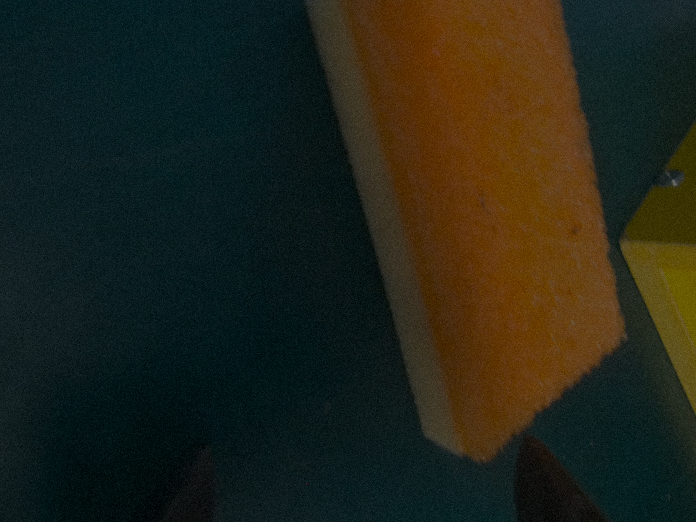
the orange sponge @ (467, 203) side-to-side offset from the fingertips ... 2.8 cm to the right
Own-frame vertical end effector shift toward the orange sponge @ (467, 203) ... up
